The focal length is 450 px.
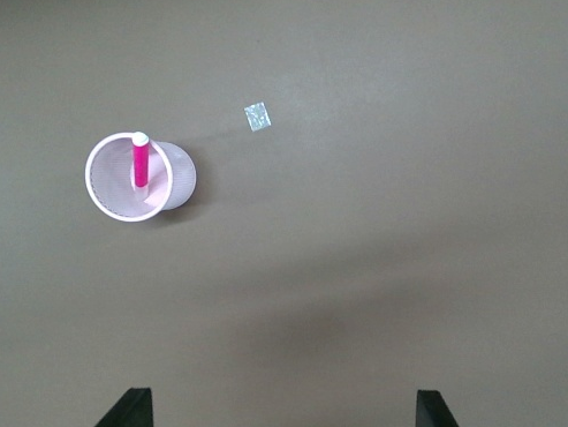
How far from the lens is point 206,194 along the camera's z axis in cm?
56.0

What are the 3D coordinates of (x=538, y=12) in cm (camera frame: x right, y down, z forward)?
(29.6, -23.4, 50.4)

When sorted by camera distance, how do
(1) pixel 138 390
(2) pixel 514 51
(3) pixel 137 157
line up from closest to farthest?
1. (1) pixel 138 390
2. (3) pixel 137 157
3. (2) pixel 514 51

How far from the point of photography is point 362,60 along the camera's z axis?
527 mm

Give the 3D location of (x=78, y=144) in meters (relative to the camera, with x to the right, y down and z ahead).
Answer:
(-0.251, -0.084, 0.567)

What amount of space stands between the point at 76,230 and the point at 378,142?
0.392m

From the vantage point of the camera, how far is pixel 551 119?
514mm

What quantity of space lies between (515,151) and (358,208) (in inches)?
7.90

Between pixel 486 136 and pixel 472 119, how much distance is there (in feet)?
0.088

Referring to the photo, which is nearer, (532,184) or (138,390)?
(138,390)

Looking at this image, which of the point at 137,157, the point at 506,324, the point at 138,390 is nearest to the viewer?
the point at 138,390

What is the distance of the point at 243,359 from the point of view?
0.577 meters

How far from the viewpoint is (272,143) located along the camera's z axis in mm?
547

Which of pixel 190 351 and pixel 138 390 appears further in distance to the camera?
pixel 190 351

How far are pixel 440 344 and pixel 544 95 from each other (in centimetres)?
32.9

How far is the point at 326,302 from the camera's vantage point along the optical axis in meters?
0.561

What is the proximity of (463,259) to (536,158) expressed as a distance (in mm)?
149

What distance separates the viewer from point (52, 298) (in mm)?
590

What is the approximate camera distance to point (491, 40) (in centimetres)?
51.2

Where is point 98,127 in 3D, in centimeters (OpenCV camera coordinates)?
(-22.5, -10.4, 56.3)

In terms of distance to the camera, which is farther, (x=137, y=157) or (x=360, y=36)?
(x=360, y=36)

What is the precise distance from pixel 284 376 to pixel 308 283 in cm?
12.9

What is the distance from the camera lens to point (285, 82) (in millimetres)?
538
